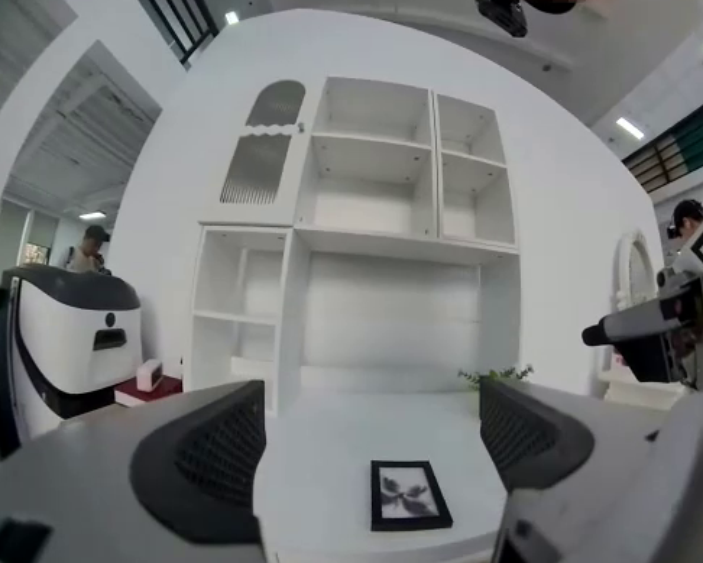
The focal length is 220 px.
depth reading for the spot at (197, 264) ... 55.5 centimeters.
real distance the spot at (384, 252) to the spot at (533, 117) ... 141.3 centimeters.
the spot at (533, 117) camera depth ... 91.3 centimeters.
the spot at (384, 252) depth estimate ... 73.6 centimeters.
